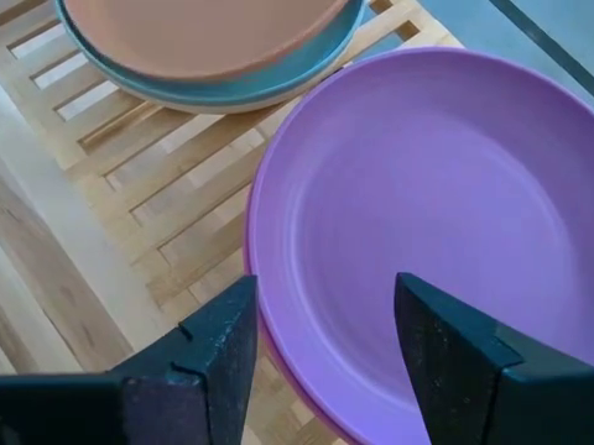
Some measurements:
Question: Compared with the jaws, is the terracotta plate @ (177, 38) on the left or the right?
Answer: left

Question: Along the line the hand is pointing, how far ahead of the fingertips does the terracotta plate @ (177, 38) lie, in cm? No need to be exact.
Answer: 17 cm

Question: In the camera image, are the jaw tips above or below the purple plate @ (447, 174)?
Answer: below

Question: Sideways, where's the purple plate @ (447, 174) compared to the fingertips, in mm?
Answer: right by 70 mm

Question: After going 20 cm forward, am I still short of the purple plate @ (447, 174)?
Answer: no

